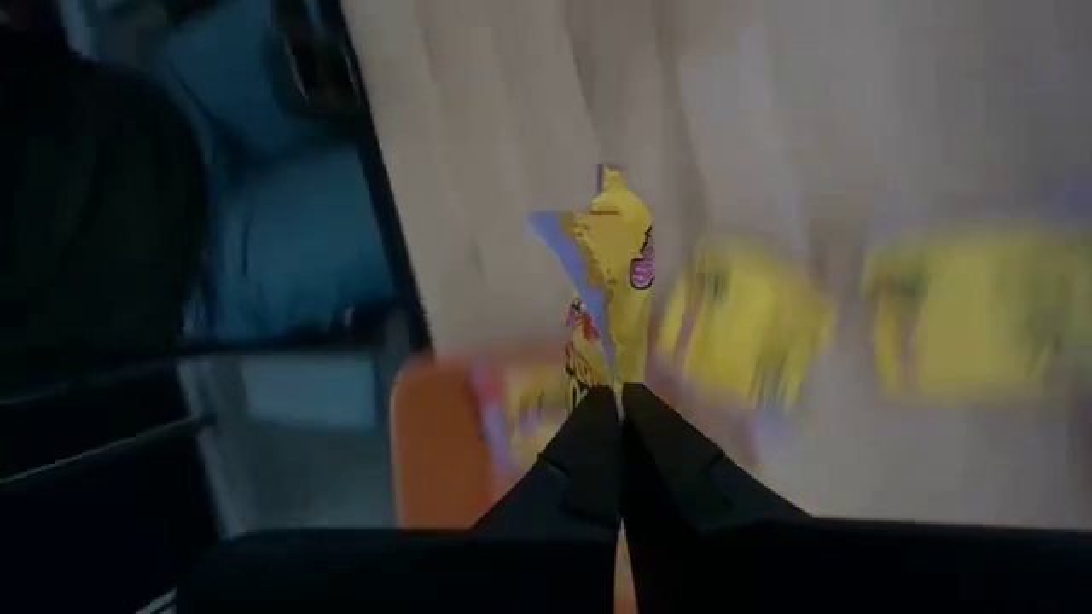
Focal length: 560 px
- Can I get the width of the yellow candy packet located at (744, 333)? (Unit: m)
= 0.074
- Pick the nearer of the yellow candy packet located at (744, 333) and the crinkly yellow packet located at (598, 237).
= crinkly yellow packet
